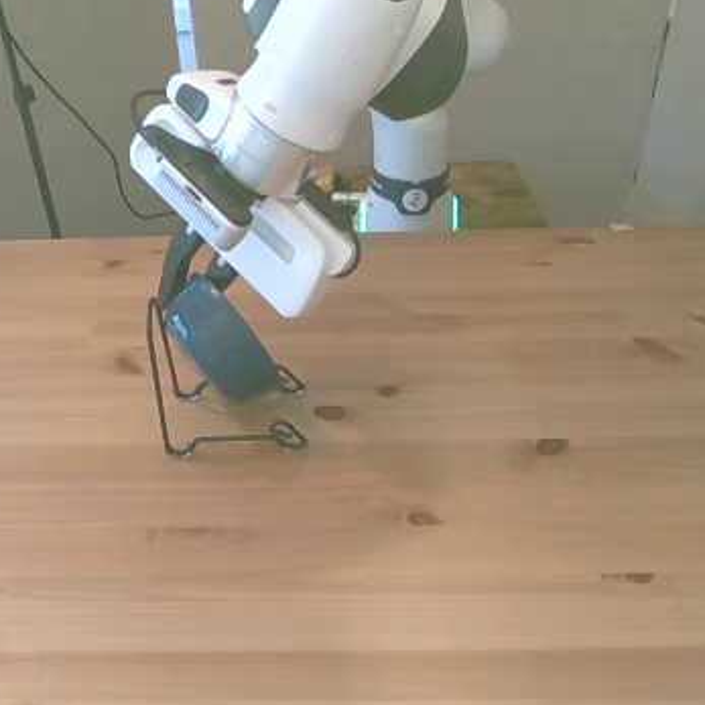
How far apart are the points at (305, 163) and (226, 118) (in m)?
0.065
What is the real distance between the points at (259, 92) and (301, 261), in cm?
12.7
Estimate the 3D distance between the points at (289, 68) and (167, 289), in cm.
24.6
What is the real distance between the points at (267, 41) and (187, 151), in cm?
12.6
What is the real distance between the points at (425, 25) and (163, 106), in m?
0.210
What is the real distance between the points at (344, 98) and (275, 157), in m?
0.064
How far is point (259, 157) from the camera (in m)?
0.563
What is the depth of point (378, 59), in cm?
52.5
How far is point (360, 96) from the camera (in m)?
0.544
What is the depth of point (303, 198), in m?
0.596
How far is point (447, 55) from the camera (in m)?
0.611
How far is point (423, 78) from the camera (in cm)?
61.3
